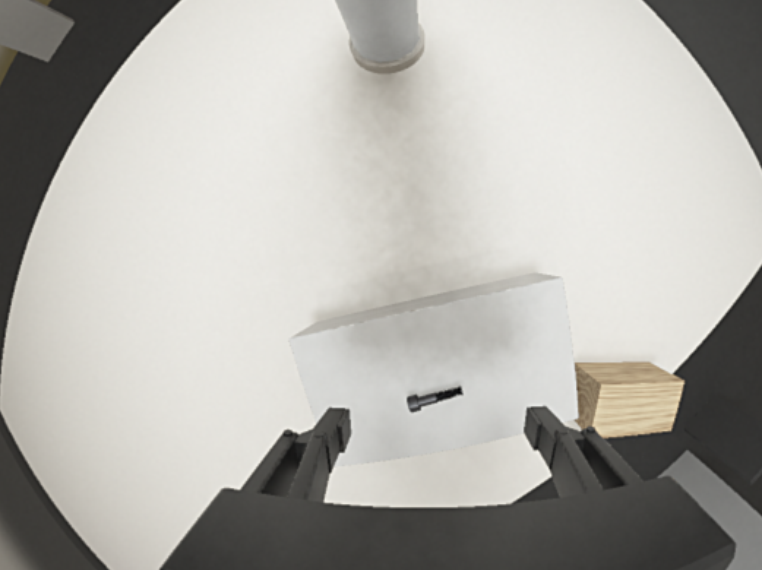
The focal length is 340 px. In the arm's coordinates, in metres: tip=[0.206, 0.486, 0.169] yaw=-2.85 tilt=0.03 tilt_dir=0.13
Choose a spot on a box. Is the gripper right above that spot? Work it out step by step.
Box: pixel (438, 354)
Spot straight below the gripper: (436, 357)
Gap right in the image ≈ 0.002 m
Gap up in the image ≈ 0.004 m
Image right, in the arm's axes = (cos(yaw), sin(yaw)) = (cos(-2.85), sin(-2.85)) = (-0.958, -0.287)
Image up, in the arm's axes = (-sin(yaw), cos(yaw)) = (0.287, -0.958)
Move = gap right × image right + gap up × image up = 0.002 × (-0.958, -0.287) + 0.004 × (0.287, -0.958) = (-0.001, -0.004) m
New position = tip + move = (0.206, 0.486) + (-0.001, -0.004) = (0.205, 0.482) m
Distance to move = √((-0.001)² + (-0.004)²) = 0.004 m
Lined up (within 0.02 m)? 0.004 < 0.02, so yes
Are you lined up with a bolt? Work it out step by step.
Bolt: pixel (432, 398)
Spot straight below the gripper: (436, 357)
Gap right in the image ≈ -0.003 m
Gap up in the image ≈ -0.034 m
Image right, in the arm's axes = (cos(yaw), sin(yaw)) = (cos(-2.85), sin(-2.85)) = (-0.958, -0.287)
Image up, in the arm's axes = (-sin(yaw), cos(yaw)) = (0.287, -0.958)
Move = gap right × image right + gap up × image up = -0.003 × (-0.958, -0.287) + (-0.034) × (0.287, -0.958) = (-0.007, 0.033) m
New position = tip + move = (0.206, 0.486) + (-0.007, 0.033) = (0.199, 0.519) m
Distance to move = √((-0.007)² + 0.033²) = 0.034 m
Lined up (within 0.02 m)? 0.034 ≥ 0.02, so no
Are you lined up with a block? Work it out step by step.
Block: pixel (626, 398)
Spot straight below the gripper: (436, 357)
Gap right in the image ≈ 0.203 m
Gap up in the image ≈ -0.051 m
Image right, in the arm's axes = (cos(yaw), sin(yaw)) = (cos(-2.85), sin(-2.85)) = (-0.958, -0.287)
Image up, in the arm's axes = (-sin(yaw), cos(yaw)) = (0.287, -0.958)
Move = gap right × image right + gap up × image up = 0.203 × (-0.958, -0.287) + (-0.051) × (0.287, -0.958) = (-0.209, -0.009) m
New position = tip + move = (0.206, 0.486) + (-0.209, -0.009) = (-0.003, 0.477) m
Distance to move = √((-0.209)² + (-0.009)²) = 0.209 m
Lined up (within 0.02 m)? 0.209 ≥ 0.02, so no
